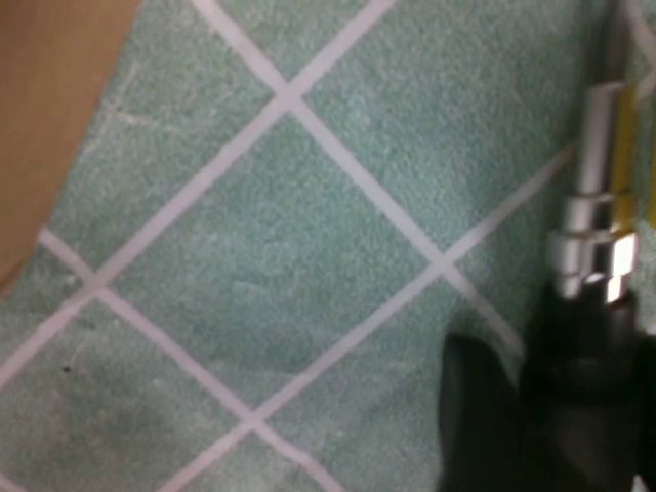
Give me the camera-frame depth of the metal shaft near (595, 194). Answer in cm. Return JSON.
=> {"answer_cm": 10.3}
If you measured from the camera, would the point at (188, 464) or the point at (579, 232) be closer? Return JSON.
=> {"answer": "point at (579, 232)"}
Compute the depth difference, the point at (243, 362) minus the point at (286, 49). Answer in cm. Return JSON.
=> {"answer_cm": 2.0}
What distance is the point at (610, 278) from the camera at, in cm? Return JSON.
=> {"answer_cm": 10.4}
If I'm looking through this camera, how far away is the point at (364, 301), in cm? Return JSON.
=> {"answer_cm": 12.1}
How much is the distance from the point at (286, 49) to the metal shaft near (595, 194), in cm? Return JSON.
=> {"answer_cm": 5.7}
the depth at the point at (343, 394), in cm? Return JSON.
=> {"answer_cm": 12.8}
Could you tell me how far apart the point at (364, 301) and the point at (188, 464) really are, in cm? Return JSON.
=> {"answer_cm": 5.3}
